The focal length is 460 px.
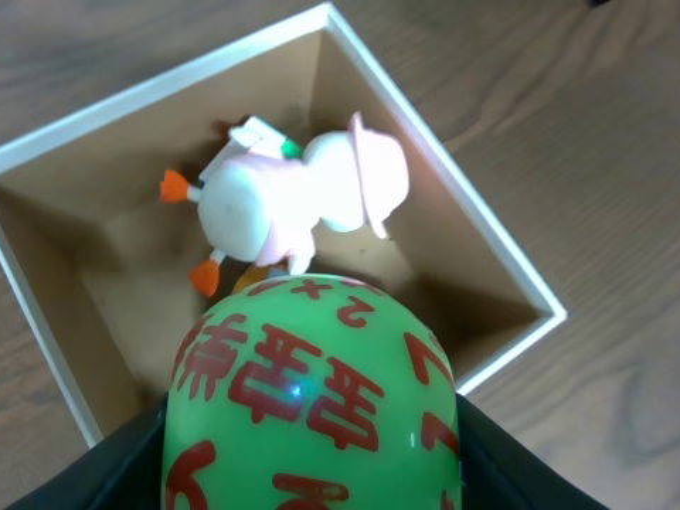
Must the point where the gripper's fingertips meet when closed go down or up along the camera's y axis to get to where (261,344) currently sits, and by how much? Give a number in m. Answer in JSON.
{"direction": "up", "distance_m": 0.020}

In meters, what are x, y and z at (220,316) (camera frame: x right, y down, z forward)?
(-0.021, 0.011, 0.080)

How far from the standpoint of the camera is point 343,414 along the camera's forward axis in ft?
0.215

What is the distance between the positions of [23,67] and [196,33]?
12.2 cm

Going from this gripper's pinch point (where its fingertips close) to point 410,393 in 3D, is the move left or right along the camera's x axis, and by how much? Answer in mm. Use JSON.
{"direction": "right", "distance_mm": 19}

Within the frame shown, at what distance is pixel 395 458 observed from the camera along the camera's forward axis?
0.217ft

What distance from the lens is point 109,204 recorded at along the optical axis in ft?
0.878

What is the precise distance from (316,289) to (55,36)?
1.130 feet

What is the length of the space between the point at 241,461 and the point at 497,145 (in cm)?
32.3

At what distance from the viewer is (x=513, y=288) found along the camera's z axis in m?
0.209

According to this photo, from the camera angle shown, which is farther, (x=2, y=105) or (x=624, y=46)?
(x=624, y=46)

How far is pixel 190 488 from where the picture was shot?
0.215 ft

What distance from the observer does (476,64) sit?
1.177ft

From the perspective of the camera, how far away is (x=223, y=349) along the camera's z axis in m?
0.073

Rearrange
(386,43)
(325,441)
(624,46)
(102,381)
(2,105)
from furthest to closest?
(624,46) > (386,43) > (2,105) > (102,381) > (325,441)

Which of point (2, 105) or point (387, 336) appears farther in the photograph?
point (2, 105)

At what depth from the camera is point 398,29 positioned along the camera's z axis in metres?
0.357

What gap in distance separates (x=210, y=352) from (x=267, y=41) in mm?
192

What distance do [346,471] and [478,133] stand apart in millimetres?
317

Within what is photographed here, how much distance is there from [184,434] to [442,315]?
24.1 centimetres

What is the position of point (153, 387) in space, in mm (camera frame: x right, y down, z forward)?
(-108, 77, 258)

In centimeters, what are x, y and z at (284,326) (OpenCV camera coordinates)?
(-0.9, 1.2, 7.4)

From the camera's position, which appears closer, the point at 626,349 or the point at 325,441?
the point at 325,441

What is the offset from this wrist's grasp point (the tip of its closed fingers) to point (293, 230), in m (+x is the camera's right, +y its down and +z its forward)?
(-0.013, -0.045, 0.119)

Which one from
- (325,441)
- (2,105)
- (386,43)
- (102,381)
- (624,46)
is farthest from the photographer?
(624,46)

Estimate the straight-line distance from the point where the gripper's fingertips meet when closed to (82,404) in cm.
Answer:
11.1

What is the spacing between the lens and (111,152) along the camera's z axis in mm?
221
